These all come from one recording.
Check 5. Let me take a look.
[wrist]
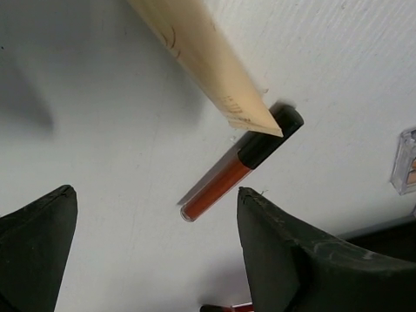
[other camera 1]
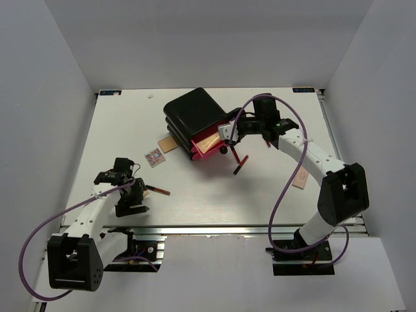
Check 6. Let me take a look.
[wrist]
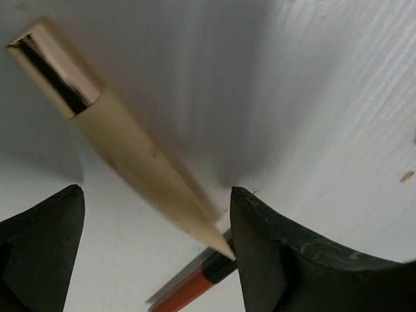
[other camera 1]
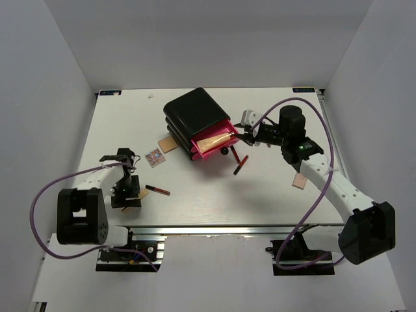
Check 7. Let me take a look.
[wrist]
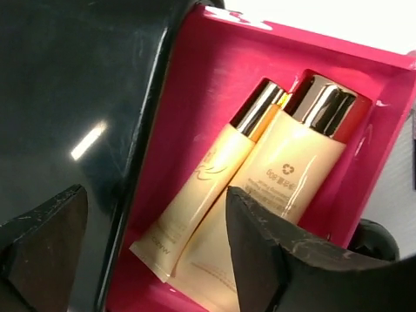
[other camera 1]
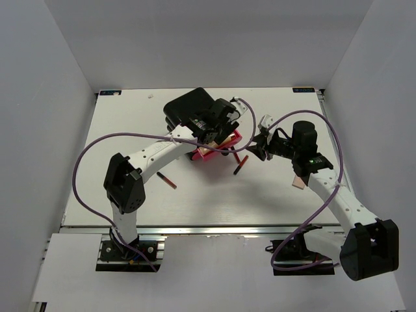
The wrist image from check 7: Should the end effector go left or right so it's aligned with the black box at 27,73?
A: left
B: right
A
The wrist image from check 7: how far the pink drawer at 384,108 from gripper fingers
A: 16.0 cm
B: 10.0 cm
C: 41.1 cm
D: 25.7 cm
B
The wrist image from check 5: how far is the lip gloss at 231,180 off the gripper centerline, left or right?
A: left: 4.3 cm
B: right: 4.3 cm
B
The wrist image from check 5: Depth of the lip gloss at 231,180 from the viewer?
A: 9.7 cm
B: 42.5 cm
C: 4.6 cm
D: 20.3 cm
D
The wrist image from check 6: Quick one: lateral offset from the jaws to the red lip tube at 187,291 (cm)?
right: 1.7 cm
